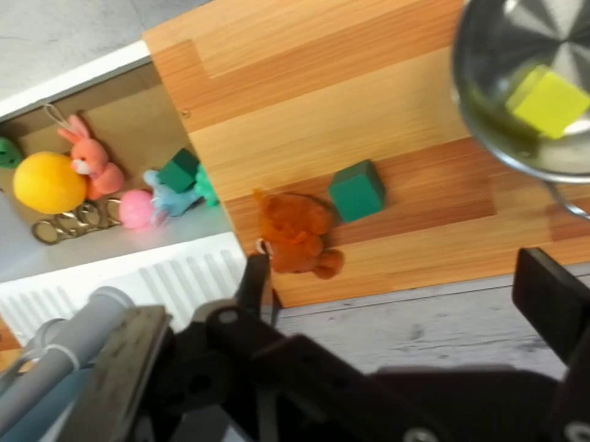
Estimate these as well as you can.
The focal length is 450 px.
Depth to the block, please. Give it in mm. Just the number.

242

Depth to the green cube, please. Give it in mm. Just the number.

296

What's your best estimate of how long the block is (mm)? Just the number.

41

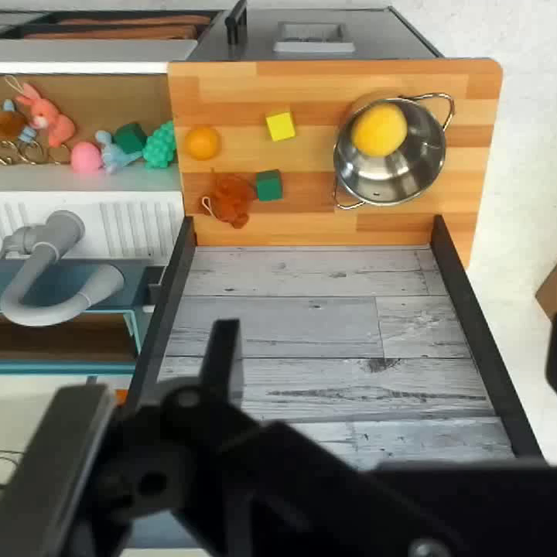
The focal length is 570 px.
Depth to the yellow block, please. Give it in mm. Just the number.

673

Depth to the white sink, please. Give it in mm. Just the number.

698

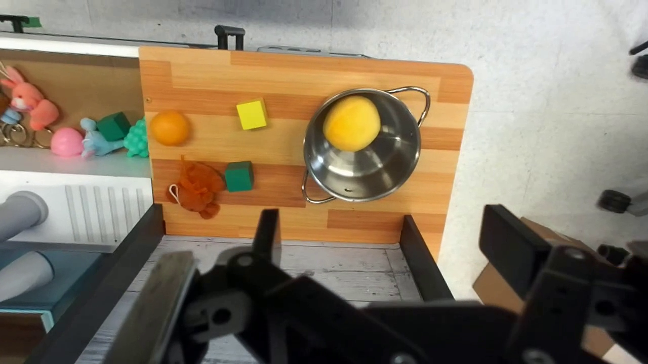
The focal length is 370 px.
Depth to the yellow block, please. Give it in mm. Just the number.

423

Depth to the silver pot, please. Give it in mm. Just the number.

446

